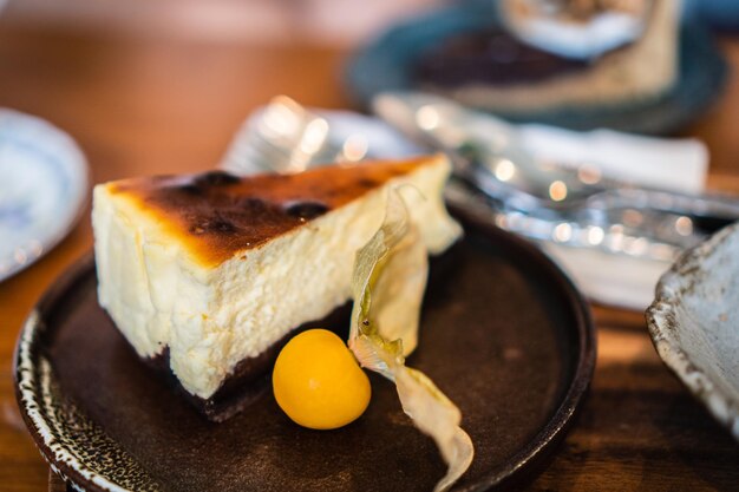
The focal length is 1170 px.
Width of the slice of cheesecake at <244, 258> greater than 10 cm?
Nope.
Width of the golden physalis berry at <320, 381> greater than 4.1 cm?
Nope.
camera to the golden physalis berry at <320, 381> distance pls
Estimated at 23.3 cm.
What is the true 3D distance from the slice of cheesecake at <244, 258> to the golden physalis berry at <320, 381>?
About 2.9 cm.
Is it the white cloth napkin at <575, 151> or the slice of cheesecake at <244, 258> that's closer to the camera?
Closer: the slice of cheesecake
